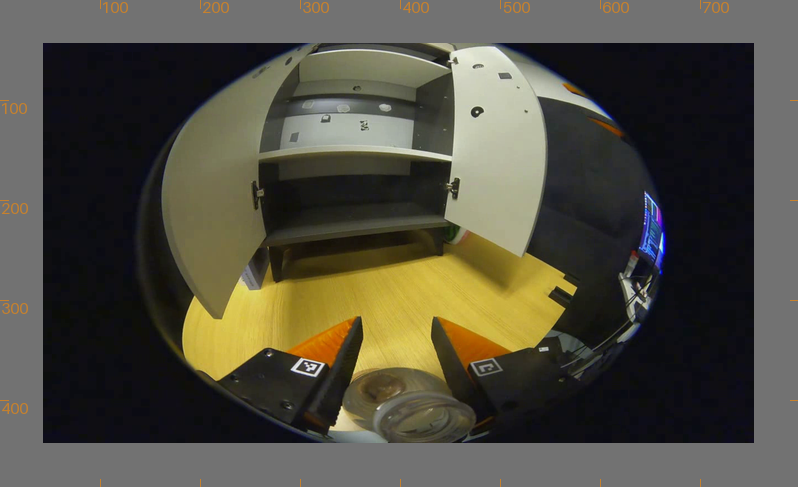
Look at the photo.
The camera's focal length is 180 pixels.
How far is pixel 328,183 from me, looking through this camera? 20.4 inches
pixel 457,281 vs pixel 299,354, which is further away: Pixel 457,281
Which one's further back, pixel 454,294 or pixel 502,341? Pixel 454,294
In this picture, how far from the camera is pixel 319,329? 9.8 inches
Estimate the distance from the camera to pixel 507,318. 11.3 inches
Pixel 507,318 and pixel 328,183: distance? 25.7 inches
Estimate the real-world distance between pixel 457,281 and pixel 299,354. 15.4 inches
